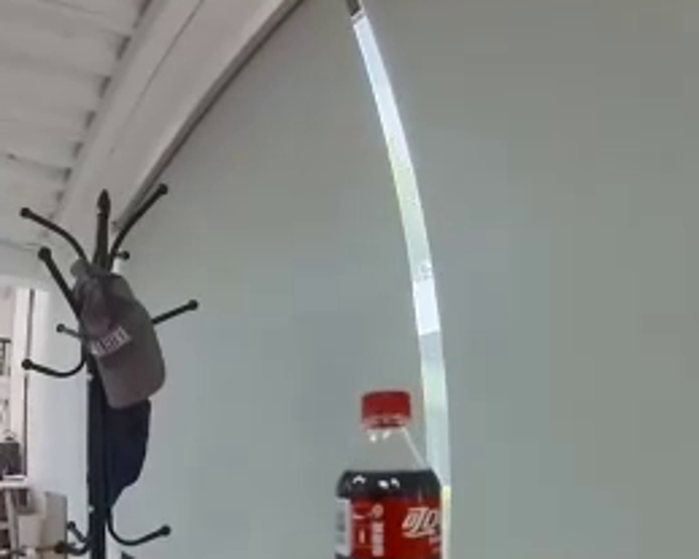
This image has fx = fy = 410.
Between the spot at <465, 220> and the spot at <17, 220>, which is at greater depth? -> The spot at <17, 220>
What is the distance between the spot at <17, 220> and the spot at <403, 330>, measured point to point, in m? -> ~2.97 m
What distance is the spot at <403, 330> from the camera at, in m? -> ~0.80 m
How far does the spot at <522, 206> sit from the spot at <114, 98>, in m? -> ~1.81 m
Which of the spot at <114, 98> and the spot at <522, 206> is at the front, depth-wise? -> The spot at <522, 206>
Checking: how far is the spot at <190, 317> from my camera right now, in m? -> ~1.40 m
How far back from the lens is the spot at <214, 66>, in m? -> ~1.57 m
